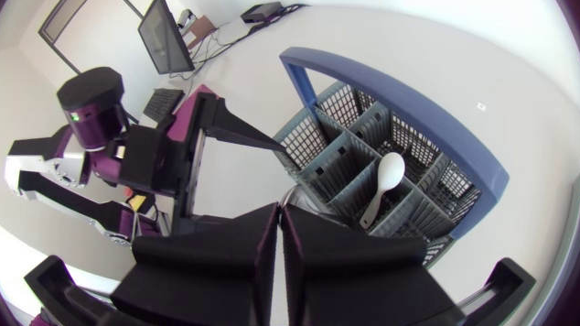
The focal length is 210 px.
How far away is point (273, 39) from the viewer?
2.161 ft

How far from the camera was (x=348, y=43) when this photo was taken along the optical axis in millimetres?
474

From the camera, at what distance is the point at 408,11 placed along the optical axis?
0.430 m

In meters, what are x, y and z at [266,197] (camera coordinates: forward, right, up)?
(0.364, -0.041, -0.061)

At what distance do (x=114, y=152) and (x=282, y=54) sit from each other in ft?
0.552

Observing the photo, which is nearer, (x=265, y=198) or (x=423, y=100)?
(x=423, y=100)

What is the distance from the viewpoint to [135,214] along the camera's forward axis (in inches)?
13.76

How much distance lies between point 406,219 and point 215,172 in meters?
0.392

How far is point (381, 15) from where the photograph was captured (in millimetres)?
481

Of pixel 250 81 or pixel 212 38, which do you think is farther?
pixel 212 38

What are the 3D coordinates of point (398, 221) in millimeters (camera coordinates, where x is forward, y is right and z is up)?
(191, 113, -62)

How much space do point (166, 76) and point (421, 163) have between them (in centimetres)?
146.4

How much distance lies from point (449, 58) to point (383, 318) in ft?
1.695

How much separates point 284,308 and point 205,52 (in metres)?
1.166

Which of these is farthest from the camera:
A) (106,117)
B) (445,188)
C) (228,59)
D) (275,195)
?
(228,59)

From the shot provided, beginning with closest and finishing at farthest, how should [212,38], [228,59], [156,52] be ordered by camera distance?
[228,59], [156,52], [212,38]

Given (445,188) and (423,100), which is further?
(445,188)

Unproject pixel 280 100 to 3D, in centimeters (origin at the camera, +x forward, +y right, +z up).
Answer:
(47.3, -2.2, 14.7)

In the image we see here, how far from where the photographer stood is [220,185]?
427 mm

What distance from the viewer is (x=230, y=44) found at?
827mm

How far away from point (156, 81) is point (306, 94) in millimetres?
2472

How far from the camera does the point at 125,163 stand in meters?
0.114

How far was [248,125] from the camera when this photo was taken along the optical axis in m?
0.192
